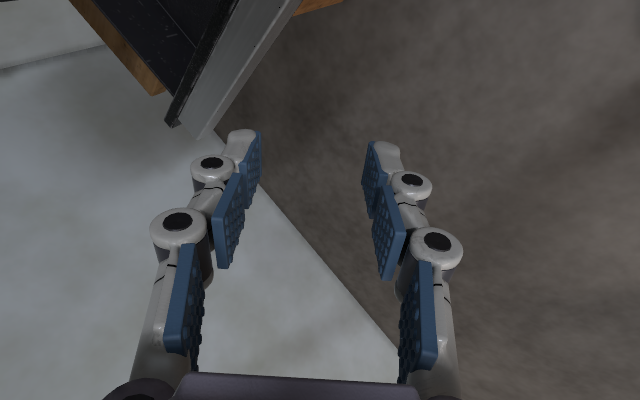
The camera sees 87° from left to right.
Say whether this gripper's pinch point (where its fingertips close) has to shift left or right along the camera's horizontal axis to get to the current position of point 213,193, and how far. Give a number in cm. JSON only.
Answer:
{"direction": "left", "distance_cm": 3.1}

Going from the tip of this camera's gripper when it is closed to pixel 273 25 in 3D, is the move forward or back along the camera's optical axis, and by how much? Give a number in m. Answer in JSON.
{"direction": "forward", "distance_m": 0.136}

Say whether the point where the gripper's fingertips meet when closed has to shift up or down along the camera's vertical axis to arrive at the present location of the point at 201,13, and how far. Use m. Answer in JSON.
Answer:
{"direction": "up", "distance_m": 0.232}

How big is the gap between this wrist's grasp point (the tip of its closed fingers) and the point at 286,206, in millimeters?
1805

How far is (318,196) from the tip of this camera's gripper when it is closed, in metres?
1.61

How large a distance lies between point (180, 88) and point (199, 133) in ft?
0.18

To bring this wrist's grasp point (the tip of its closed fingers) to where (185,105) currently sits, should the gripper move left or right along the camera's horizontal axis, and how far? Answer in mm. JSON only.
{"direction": "left", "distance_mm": 151}

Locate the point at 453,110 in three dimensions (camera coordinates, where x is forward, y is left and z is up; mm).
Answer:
(1163, -457, 306)

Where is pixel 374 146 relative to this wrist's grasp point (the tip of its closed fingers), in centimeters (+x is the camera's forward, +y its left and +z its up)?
(0.3, -2.6, 1.4)

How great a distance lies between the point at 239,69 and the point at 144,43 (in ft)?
0.66

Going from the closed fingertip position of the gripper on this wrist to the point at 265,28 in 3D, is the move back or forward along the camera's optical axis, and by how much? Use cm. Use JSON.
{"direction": "forward", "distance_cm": 13.9}

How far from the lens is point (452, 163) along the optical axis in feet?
4.16

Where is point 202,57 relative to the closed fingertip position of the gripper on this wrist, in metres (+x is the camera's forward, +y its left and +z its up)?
(0.190, 0.111, 0.130)

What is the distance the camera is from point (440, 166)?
1.30m

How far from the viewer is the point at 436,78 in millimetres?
1135

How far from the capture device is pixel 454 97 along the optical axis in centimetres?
113.8

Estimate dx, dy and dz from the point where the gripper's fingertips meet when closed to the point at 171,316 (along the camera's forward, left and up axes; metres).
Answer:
(-0.068, 0.028, -0.033)

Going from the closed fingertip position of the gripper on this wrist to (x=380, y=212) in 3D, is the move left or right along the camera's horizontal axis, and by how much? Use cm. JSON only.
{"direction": "right", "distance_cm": 2.5}

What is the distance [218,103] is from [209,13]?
0.16 meters

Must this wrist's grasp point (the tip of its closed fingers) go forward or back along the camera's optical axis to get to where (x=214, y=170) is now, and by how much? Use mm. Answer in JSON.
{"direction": "back", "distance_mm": 23}
